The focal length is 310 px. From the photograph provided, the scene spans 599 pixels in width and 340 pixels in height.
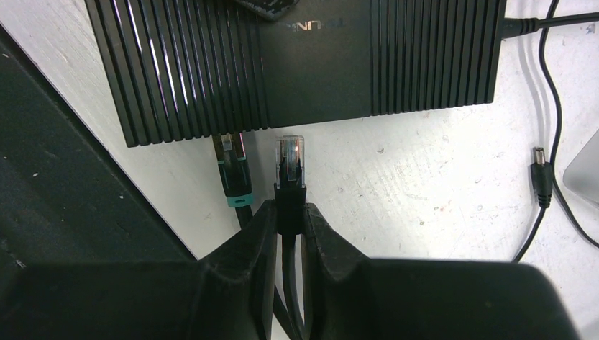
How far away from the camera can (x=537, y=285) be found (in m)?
0.032

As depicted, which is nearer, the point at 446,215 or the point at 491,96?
the point at 491,96

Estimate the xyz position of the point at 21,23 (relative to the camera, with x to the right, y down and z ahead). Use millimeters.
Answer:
(-102, -54, 112)

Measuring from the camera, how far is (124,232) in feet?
0.479

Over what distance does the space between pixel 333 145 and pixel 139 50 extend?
3.44 inches

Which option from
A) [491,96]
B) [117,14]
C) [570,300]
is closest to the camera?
[117,14]

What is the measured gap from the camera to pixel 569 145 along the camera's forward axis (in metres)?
0.169

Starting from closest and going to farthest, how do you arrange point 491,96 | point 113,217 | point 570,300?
1. point 491,96
2. point 113,217
3. point 570,300

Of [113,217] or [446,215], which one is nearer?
[113,217]

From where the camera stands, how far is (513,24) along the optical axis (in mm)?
125

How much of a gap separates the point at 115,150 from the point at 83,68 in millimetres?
34

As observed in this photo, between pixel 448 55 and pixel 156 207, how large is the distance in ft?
0.453

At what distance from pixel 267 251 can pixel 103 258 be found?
4.22 inches

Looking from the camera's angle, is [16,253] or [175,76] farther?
[16,253]

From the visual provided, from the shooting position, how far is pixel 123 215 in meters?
0.143

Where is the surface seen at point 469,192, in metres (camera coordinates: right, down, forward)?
(0.092, 0.012, 0.169)

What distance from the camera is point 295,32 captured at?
0.103 m

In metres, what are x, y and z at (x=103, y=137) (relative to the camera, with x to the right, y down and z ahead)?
(-0.083, -0.014, 0.130)

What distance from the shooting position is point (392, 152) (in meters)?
0.154

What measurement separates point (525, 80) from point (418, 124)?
0.186ft

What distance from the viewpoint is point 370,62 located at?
0.111 metres

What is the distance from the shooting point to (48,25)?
11.3 cm

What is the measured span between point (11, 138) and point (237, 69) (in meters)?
0.101
